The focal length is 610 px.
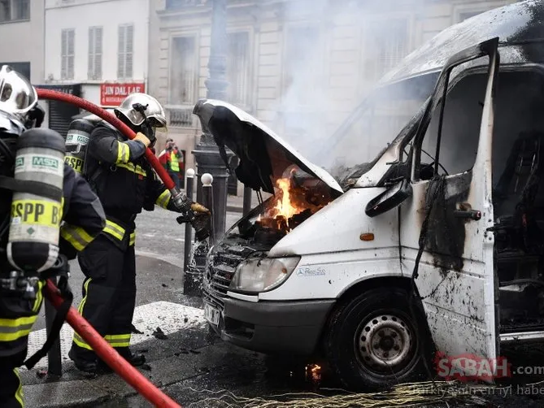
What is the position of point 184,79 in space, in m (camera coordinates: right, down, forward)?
(-3.19, -4.58, 22.59)

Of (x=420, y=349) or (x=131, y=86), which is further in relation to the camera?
(x=131, y=86)

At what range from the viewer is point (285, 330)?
382cm

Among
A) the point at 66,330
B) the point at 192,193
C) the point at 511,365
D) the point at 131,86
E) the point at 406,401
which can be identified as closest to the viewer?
the point at 406,401

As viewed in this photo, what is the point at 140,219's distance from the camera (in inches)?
513

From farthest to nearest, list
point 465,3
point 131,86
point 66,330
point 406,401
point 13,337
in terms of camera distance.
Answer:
point 131,86 → point 465,3 → point 66,330 → point 406,401 → point 13,337

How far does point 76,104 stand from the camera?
406 centimetres

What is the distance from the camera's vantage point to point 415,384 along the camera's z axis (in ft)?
12.8

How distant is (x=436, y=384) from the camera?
153 inches

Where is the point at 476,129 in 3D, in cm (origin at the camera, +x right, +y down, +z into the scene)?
(176, -64, 526)

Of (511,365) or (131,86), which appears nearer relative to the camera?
(511,365)

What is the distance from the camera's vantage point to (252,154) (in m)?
4.79

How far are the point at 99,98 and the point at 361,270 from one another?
74.2 feet

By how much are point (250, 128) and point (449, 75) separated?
4.83 feet

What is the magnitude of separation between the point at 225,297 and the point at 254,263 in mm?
329

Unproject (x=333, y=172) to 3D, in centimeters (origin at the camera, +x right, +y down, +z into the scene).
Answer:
(50, -25, 498)

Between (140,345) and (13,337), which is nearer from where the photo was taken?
(13,337)

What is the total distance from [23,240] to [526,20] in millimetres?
3450

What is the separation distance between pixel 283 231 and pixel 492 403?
178 cm

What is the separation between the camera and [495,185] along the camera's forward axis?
200 inches

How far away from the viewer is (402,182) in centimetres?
380

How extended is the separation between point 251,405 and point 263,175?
1.85 m

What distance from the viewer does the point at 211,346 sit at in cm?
503
